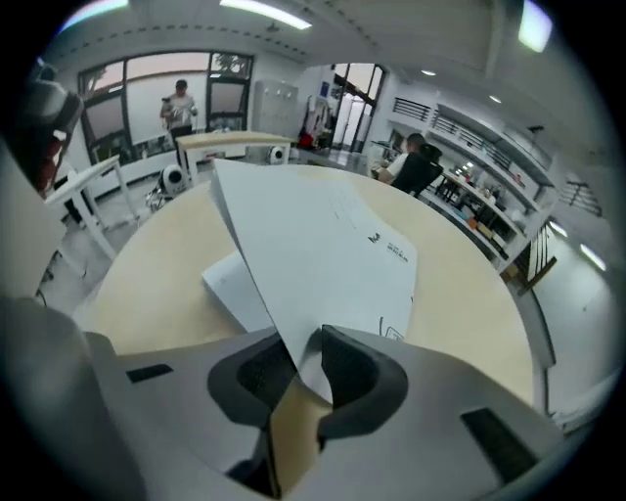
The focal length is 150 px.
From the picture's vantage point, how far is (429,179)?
1165mm

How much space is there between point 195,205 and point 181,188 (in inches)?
93.07

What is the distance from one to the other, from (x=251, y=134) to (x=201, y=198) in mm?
1584

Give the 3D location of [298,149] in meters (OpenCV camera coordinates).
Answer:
(-0.327, -2.885, 3.564)

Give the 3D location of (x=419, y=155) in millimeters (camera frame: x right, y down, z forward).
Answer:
(989, -908, 1027)

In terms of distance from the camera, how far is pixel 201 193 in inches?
9.99

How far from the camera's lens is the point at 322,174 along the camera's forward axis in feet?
1.488

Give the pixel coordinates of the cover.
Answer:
(322, 226)

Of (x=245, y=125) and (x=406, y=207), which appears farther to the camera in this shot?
(x=245, y=125)

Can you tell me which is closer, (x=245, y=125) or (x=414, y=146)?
(x=414, y=146)

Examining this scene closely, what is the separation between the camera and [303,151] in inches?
134.67

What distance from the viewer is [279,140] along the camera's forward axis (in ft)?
3.955

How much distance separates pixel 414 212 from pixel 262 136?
147.0cm

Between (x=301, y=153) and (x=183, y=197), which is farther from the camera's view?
(x=301, y=153)

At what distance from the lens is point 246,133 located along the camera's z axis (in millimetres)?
1276

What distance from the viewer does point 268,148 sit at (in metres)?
3.016

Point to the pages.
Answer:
[230, 285]

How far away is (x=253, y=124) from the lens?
257.0cm

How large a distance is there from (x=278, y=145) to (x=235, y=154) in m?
2.494
